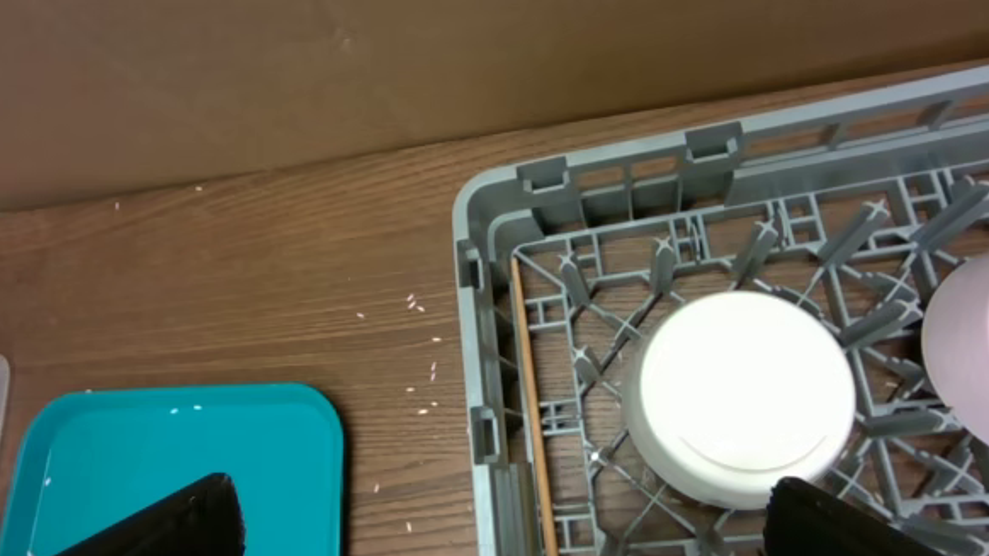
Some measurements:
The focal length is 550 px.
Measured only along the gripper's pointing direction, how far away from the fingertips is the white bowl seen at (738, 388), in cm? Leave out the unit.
15.3
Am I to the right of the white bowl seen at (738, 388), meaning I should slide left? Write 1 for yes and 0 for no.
0
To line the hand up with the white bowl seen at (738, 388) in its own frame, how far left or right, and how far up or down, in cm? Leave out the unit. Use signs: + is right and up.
11.3, -7.6
